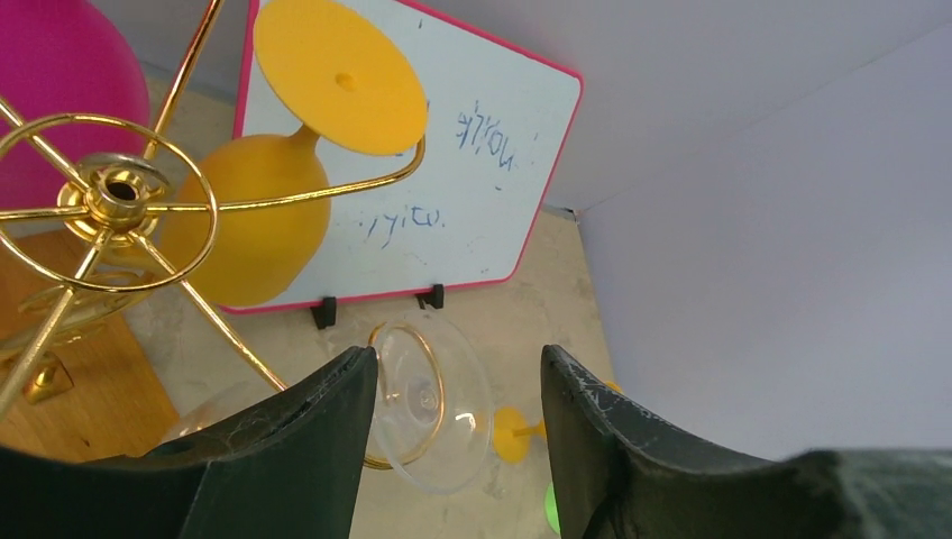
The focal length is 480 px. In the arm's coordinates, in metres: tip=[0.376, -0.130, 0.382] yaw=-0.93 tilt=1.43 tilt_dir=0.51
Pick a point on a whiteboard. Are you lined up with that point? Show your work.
Whiteboard: at (431, 230)
Spot straight below the gripper: (161, 484)
Offset right in the image: about 0.172 m
Offset up in the image: about 0.277 m
Image right, in the arm's axes = (cos(yaw), sin(yaw)) = (cos(-0.93), sin(-0.93)) = (0.598, -0.802)
Image up, in the arm's axes = (-sin(yaw), cos(yaw)) = (0.802, 0.598)
Move = offset right * image right + offset up * image up = 0.172 * (0.598, -0.802) + 0.277 * (0.802, 0.598) = (0.325, 0.028) m
Goal = tip + move = (0.376, -0.130) + (0.325, 0.028) = (0.701, -0.102) m
Distance to move = sqrt(0.325^2 + 0.028^2) = 0.326 m
Lined up (within 0.02 m)? 0.326 >= 0.02, so no
